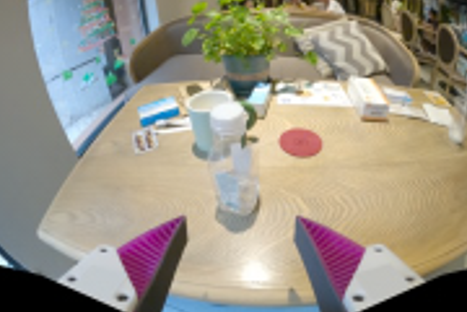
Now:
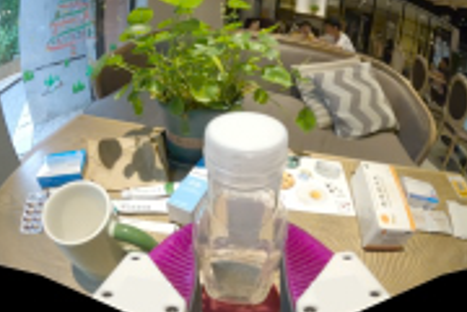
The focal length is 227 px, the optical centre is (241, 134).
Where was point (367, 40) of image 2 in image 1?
[357, 1]
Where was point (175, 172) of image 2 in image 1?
[240, 97]
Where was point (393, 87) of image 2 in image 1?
[379, 38]
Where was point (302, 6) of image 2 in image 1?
out of view
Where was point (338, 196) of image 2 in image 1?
[340, 98]
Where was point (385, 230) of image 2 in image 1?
[369, 104]
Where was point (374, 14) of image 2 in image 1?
out of view
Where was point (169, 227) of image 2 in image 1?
hidden
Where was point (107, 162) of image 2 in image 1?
hidden
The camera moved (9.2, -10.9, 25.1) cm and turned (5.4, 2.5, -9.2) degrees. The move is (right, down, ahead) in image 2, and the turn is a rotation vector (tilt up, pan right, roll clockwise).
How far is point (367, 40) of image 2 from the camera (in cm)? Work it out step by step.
Same point in image 1: (357, 1)
Lens distortion: too large to triangulate
Depth by eye ≈ 494.7 cm
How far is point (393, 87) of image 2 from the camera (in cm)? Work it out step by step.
Same point in image 1: (379, 38)
Lens distortion: too large to triangulate
Depth by eye ≈ 108.0 cm
